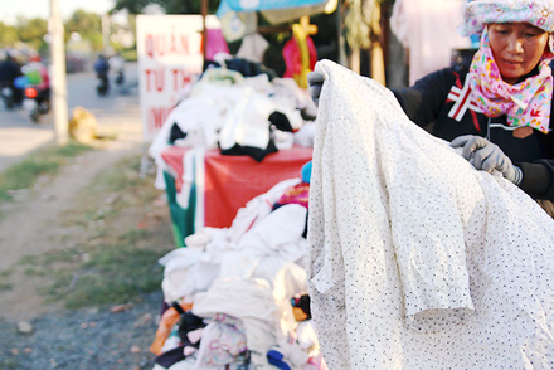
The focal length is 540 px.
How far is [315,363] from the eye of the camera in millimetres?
2525

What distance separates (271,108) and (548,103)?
2665 mm

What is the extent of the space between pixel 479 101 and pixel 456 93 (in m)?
0.08

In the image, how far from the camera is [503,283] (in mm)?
1331

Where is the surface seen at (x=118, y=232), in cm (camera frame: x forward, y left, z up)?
(575, 166, -49)

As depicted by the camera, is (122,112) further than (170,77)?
Yes

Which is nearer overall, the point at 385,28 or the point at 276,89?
the point at 276,89

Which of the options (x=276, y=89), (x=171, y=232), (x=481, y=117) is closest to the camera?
(x=481, y=117)

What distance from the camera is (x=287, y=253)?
271cm

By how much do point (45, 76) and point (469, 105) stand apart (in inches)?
607

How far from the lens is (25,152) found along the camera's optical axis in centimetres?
1036

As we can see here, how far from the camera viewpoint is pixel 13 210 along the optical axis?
21.6 ft

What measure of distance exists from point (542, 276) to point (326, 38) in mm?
9900

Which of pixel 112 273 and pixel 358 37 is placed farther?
pixel 358 37

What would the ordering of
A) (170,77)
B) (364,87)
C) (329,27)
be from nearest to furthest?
(364,87) < (170,77) < (329,27)

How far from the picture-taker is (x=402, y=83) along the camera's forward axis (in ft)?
23.2

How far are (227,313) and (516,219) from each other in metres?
1.51

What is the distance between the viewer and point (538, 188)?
5.00 ft

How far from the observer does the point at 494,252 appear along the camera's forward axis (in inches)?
53.5

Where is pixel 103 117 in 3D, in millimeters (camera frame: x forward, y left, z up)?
(15621, 4985, 1953)

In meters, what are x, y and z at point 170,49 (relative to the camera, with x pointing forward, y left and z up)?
(6.75, 1.34, 1.71)

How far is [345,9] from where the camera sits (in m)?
6.15

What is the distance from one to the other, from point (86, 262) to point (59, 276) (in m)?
0.30
